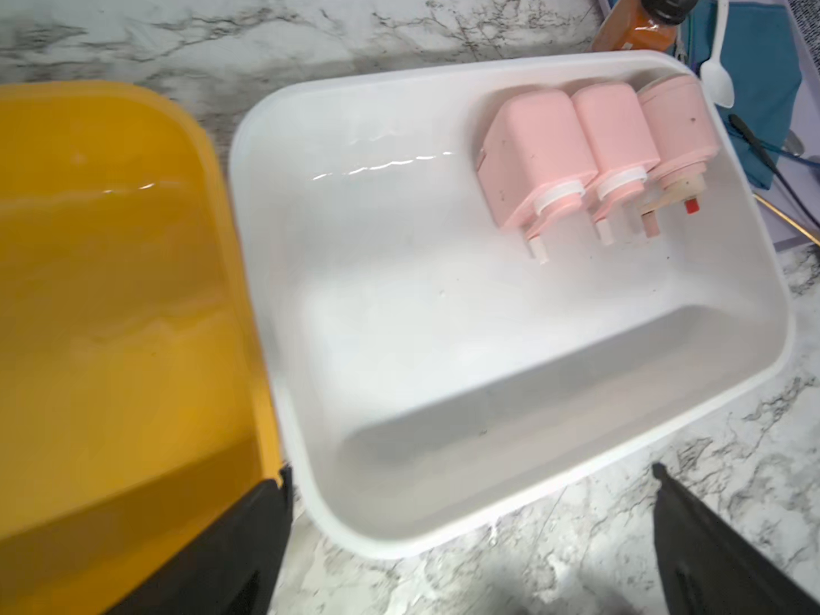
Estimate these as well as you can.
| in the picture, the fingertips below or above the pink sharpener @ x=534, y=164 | below |
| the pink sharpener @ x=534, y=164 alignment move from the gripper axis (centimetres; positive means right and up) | [4.7, 4.2] |
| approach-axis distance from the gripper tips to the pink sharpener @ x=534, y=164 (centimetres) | 18.1 |
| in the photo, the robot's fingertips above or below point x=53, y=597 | above |
